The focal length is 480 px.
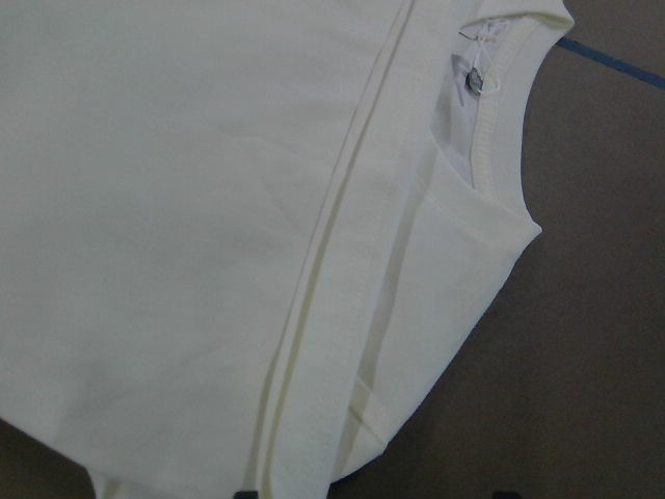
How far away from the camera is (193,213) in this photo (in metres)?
0.213

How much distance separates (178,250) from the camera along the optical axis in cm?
20.4

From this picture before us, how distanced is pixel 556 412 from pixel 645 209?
136 mm

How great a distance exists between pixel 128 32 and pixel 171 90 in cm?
4.3

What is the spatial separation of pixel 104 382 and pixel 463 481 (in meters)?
0.145

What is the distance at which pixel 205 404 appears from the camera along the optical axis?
181 mm

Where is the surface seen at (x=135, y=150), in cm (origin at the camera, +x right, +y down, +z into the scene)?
(-9.1, -4.5, 22.0)

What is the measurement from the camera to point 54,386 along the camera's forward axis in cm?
17.5

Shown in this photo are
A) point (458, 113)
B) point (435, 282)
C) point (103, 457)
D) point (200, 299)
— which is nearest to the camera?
point (103, 457)

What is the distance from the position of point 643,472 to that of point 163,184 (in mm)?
246

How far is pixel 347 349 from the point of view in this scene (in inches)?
7.93

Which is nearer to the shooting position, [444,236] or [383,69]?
[444,236]

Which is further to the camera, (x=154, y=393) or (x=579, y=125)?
(x=579, y=125)

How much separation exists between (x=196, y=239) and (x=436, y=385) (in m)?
0.121

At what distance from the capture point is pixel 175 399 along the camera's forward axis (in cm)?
18.0

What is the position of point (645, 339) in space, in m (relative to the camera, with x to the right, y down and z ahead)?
(0.154, 0.045, 0.236)

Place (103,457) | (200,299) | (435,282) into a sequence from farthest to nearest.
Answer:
(435,282)
(200,299)
(103,457)

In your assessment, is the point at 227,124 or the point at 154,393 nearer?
the point at 154,393

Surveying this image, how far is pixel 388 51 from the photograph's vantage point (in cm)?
27.9

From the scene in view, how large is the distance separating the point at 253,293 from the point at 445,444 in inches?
3.97

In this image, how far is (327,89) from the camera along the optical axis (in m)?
0.260

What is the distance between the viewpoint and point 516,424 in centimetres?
20.6

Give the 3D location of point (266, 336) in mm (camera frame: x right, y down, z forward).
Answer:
(-28, 36, 197)
